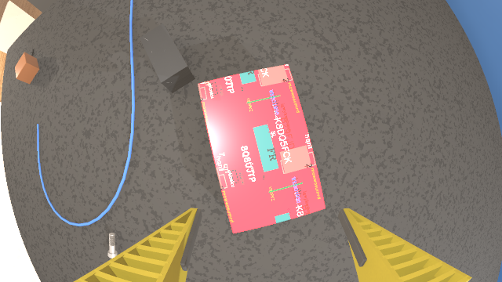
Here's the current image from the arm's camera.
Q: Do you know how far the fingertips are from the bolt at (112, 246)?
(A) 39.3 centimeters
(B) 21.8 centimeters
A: (B) 21.8 centimeters
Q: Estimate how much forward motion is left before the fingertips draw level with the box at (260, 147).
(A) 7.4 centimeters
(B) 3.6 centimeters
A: (A) 7.4 centimeters
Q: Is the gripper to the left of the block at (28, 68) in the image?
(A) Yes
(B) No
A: (B) No
